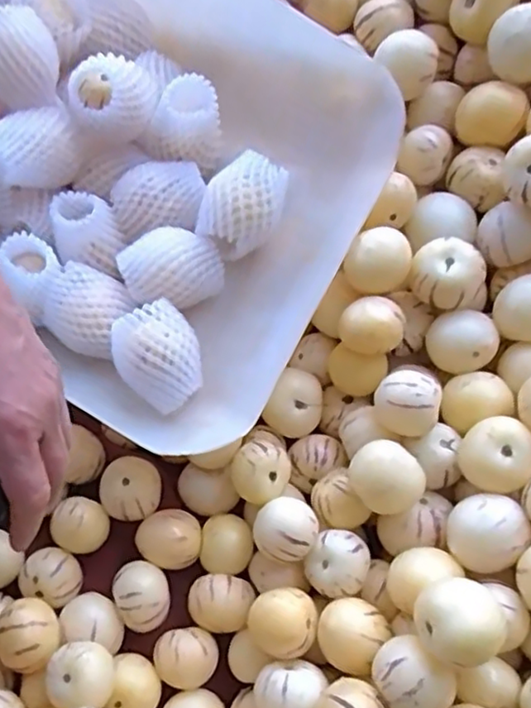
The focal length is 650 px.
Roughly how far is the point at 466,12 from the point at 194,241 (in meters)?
0.282

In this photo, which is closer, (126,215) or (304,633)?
(304,633)

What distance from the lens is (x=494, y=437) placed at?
0.462 meters

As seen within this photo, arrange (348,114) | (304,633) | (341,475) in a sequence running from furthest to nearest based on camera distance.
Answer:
(348,114)
(341,475)
(304,633)

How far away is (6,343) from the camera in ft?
0.975

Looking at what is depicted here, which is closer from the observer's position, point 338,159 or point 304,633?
point 304,633

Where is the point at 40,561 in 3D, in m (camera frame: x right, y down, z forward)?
(-0.175, 0.161, 0.476)

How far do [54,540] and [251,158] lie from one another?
337 mm

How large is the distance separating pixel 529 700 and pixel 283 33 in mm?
518

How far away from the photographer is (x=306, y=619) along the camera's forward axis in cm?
44.8

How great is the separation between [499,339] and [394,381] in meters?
0.100

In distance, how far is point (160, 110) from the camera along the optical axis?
514 mm

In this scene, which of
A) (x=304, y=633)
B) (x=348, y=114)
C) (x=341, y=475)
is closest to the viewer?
(x=304, y=633)

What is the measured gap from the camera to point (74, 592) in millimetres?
477

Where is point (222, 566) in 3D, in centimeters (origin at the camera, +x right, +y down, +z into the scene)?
(-3.5, 16.8, 49.7)

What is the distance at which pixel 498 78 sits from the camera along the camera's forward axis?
21.98 inches

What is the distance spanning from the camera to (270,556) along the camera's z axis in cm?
47.5

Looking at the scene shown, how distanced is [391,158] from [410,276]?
9.3 centimetres

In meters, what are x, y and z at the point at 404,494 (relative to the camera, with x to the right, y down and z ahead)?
(0.095, 0.098, 0.454)

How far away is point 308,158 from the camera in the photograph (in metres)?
0.562

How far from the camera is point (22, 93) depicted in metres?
0.537

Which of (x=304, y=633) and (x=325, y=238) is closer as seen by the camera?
(x=304, y=633)

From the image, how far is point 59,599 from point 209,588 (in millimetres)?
116
